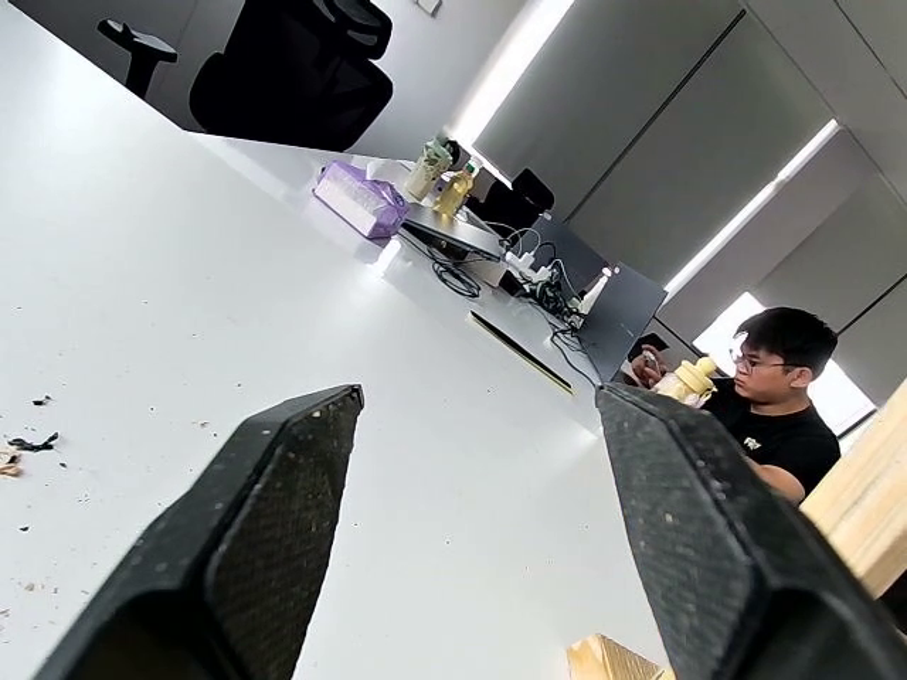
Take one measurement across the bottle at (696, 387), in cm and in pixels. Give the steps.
Real size ≈ 7.7 cm
Opposite edges: (677, 369), (707, 398)
Apparent size = √((707 - 677)² + (398 - 369)²) = 42 px
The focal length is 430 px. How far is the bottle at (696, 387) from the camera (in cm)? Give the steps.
Depth = focal length · real size / apparent size = 430 · 7.7 / 42 = 78.8 cm
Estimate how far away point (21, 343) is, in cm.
17.3
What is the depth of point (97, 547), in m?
0.140
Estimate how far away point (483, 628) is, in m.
0.218
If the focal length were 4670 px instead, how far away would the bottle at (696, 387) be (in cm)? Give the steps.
Depth = focal length · real size / apparent size = 4670 · 7.7 / 42 = 856.2 cm
